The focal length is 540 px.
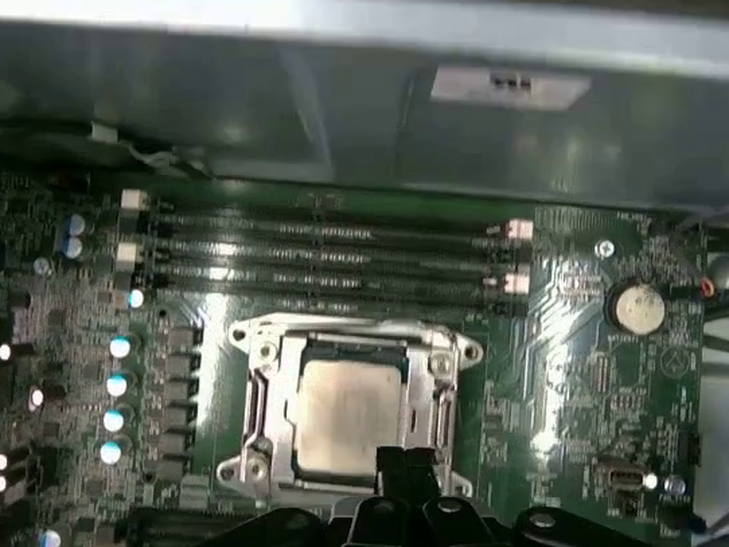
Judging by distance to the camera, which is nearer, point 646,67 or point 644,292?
point 646,67

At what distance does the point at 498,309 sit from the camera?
0.21 meters

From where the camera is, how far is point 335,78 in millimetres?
109

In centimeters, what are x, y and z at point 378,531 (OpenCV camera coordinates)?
(0.3, 4.9, 10.1)

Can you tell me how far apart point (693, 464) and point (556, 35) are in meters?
0.21

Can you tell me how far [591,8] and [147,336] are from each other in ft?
0.65

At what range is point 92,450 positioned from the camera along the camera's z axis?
215 millimetres

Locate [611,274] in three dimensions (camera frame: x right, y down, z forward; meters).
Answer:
(0.102, 0.001, 0.218)

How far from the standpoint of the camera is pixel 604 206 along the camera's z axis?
21.6cm

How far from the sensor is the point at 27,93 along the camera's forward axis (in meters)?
0.14

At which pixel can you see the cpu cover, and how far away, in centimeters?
(256, 402), 21.2 centimeters

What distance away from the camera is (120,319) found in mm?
217

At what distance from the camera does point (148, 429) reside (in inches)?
8.48

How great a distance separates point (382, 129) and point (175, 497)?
0.551ft

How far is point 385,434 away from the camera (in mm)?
208

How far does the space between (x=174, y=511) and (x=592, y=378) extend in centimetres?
17.7

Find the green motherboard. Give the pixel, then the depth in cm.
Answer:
[588, 383], 21.7 cm

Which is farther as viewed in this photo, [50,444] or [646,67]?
[50,444]

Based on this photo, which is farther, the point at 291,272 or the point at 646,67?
the point at 291,272
